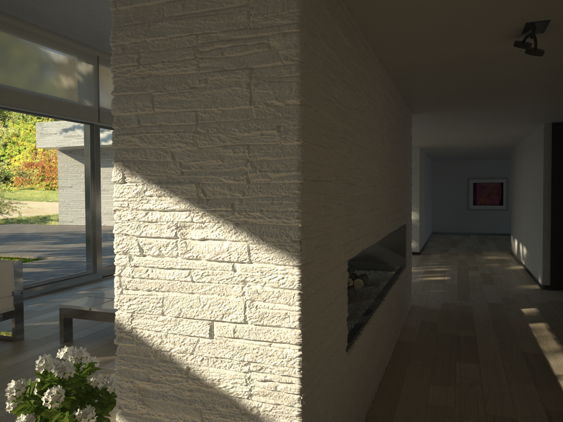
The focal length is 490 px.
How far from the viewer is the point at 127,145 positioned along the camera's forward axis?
168 cm

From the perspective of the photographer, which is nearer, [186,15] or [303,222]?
[303,222]

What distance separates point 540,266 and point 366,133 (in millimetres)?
4468

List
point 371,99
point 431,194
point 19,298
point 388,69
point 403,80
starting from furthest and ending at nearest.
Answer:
1. point 431,194
2. point 19,298
3. point 403,80
4. point 388,69
5. point 371,99

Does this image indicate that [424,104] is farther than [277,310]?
Yes

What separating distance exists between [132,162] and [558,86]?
3.34 metres

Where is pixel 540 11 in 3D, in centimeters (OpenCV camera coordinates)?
(112, -84, 211)

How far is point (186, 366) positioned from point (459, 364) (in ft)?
7.67

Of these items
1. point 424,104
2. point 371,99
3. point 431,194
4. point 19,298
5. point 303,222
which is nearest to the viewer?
point 303,222

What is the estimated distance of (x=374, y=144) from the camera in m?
2.73

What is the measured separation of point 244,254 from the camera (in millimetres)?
1541

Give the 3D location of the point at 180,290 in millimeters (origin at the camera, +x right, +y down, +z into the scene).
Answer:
(-337, 286, 1628)

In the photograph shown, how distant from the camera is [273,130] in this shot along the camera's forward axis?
1.49 m

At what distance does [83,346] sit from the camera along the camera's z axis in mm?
3721

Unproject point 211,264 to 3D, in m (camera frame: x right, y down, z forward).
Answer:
(-0.23, 0.19, 1.58)

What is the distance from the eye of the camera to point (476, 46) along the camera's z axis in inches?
103

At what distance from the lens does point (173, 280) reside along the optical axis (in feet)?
5.37

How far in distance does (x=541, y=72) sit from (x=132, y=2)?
2.71 meters

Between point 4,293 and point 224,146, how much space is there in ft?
10.0

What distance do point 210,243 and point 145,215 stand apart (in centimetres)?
26

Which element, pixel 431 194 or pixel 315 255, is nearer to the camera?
pixel 315 255

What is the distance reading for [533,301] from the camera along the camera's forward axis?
16.8 ft

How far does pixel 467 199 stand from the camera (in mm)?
12750
